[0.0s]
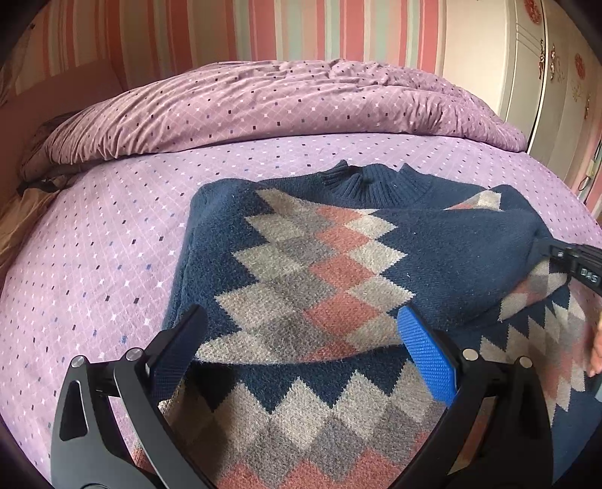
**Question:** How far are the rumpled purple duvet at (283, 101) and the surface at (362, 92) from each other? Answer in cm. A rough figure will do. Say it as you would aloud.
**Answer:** Twenty-one centimetres

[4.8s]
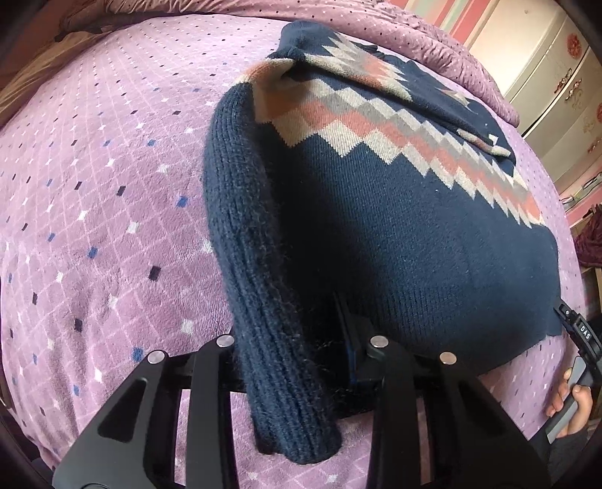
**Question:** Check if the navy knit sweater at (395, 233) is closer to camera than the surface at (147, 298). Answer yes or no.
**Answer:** No

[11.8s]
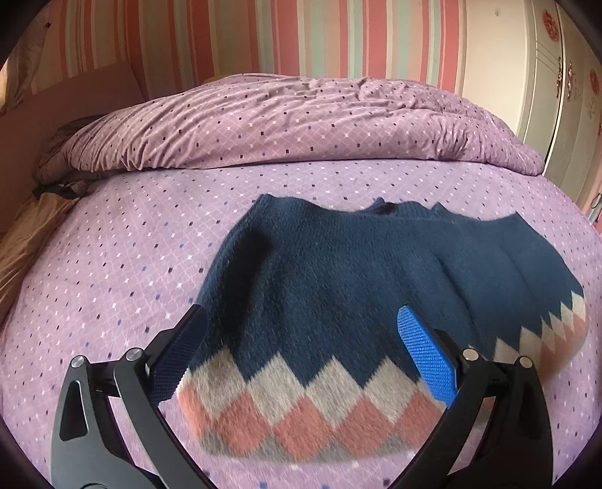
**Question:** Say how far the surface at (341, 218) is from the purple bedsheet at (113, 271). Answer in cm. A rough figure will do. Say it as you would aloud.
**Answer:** Thirty-seven centimetres

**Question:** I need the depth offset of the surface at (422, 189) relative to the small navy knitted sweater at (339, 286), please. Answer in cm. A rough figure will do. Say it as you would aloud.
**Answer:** Nineteen centimetres

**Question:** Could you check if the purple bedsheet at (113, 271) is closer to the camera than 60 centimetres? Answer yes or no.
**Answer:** Yes

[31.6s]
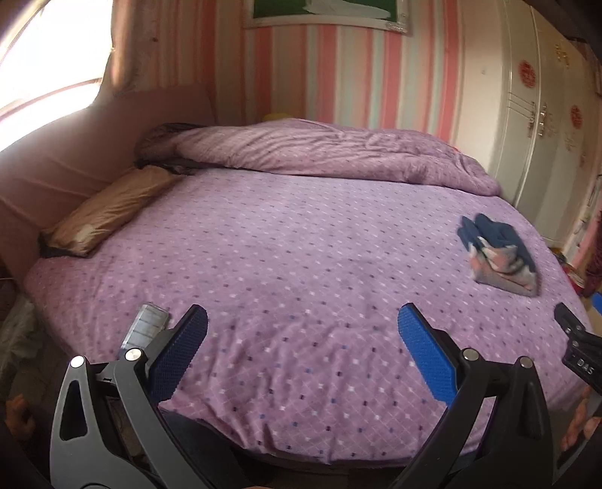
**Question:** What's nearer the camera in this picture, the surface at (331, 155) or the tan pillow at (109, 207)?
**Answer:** The tan pillow at (109, 207)

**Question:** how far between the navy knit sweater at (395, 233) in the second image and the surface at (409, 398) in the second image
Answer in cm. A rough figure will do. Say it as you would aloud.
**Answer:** Twelve centimetres

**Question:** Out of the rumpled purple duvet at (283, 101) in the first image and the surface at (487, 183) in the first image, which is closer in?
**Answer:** The surface at (487, 183) in the first image

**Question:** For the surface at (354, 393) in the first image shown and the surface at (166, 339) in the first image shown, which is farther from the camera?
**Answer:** The surface at (354, 393) in the first image shown

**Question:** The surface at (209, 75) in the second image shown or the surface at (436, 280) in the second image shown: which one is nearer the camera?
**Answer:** The surface at (436, 280) in the second image shown

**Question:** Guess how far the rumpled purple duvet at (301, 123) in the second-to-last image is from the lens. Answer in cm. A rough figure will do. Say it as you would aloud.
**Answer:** Forty-eight centimetres

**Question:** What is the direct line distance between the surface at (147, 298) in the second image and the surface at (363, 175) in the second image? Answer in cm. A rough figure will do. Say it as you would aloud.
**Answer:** Eighteen centimetres

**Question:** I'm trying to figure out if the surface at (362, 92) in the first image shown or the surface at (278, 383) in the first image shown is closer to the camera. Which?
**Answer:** The surface at (278, 383) in the first image shown

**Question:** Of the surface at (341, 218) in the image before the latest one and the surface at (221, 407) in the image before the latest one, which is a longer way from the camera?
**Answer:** The surface at (341, 218) in the image before the latest one

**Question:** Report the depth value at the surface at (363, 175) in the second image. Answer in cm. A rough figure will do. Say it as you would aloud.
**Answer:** Eighteen centimetres

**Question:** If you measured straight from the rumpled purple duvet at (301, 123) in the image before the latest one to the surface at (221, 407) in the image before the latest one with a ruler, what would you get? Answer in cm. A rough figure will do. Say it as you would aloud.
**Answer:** Fifty-two centimetres

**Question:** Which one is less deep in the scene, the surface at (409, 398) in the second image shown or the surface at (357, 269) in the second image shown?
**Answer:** The surface at (409, 398) in the second image shown

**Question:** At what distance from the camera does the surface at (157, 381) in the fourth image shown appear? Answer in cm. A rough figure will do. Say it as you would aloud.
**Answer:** Six centimetres

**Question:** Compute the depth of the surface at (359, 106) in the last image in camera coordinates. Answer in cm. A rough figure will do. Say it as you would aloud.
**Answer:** One hundred sixty-five centimetres

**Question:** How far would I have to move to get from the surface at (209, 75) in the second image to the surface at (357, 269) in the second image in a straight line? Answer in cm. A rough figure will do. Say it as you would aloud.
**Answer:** Twenty-nine centimetres

